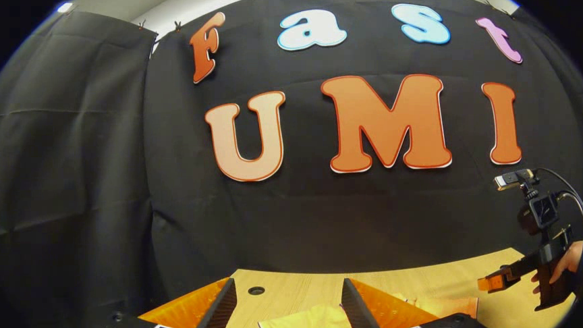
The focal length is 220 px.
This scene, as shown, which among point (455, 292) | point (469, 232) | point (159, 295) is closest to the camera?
point (455, 292)

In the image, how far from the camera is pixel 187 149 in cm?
74.9

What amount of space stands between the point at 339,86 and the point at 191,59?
67.8 centimetres

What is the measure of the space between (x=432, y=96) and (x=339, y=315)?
0.732 m

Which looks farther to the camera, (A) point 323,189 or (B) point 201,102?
(B) point 201,102

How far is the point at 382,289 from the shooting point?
502mm

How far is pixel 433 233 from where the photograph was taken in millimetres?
537

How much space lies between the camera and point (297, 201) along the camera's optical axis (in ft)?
2.233

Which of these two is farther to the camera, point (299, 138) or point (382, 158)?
point (299, 138)

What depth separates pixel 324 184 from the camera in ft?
2.107

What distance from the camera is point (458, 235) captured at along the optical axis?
0.506 meters

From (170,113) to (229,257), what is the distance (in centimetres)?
70.2

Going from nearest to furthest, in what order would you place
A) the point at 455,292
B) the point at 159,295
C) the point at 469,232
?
the point at 455,292
the point at 469,232
the point at 159,295

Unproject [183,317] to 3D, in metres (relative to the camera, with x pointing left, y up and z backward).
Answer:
(0.058, -0.090, -0.075)

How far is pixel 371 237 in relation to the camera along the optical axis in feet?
2.022

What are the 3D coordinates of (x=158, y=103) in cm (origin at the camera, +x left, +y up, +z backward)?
(51.8, 28.8, -70.9)

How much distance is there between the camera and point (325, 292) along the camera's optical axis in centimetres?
53.2

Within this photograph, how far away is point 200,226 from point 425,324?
2.675ft

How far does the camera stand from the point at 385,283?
532 millimetres

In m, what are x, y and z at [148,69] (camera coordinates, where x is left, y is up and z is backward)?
(0.598, 0.479, -0.684)

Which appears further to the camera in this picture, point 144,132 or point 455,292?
point 144,132

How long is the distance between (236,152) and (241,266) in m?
0.515

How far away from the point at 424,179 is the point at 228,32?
97.7cm
